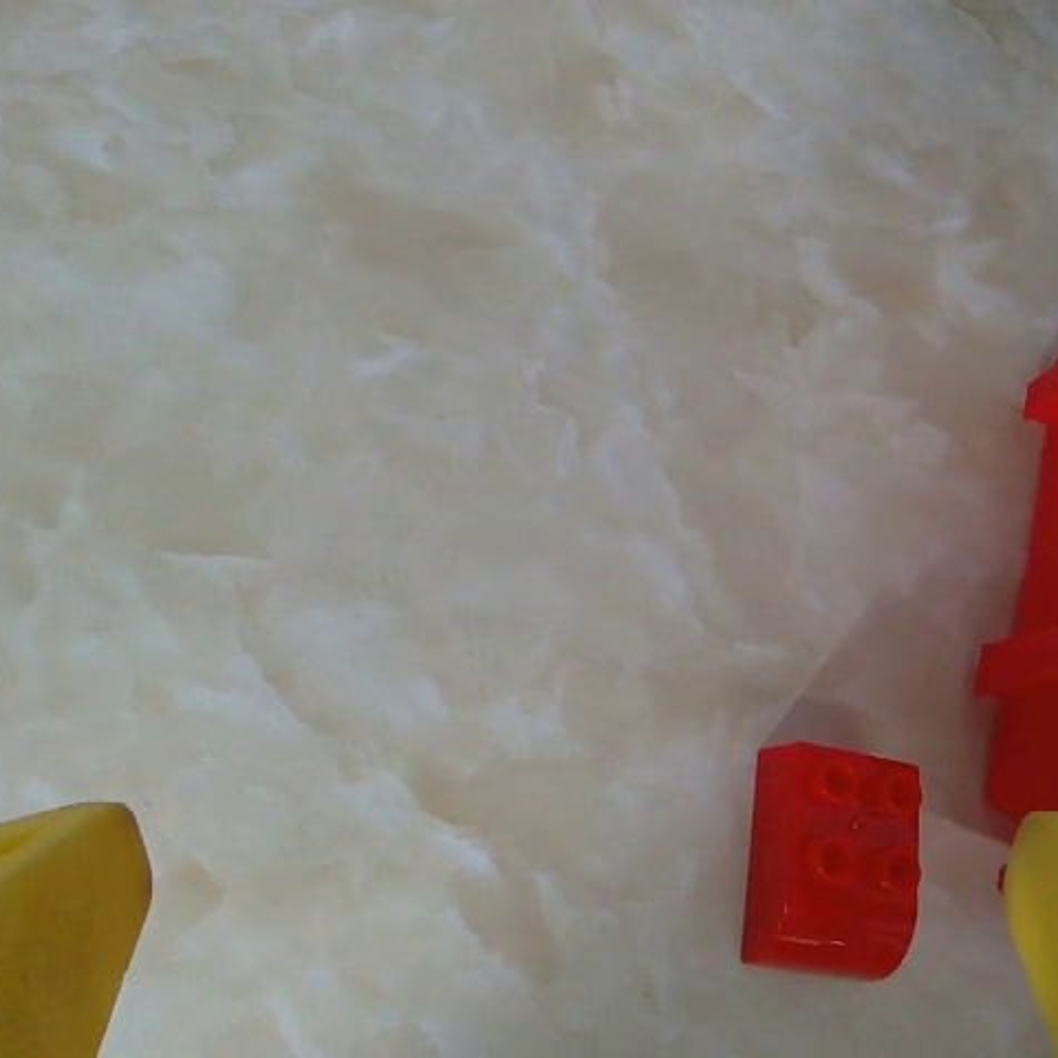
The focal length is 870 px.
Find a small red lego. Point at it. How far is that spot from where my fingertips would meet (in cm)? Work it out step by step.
Where the fingertips would meet: pixel (577, 852), depth ~ 9.4 cm
Small red lego: pixel (832, 887), depth ~ 18.1 cm
Forward = object depth - fingertip depth = 18.1 - 9.4 = 8.7 cm
Right of the fingertips ~ 5.4 cm
Down from the fingertips ~ 3.9 cm
Distance = sqrt(forward**2 + right**2 + down**2) = sqrt(8.7**2 + 5.4**2 + 3.9**2) = 11.0 cm
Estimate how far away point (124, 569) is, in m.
0.184
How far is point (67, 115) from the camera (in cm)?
21.4
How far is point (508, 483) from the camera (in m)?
0.214
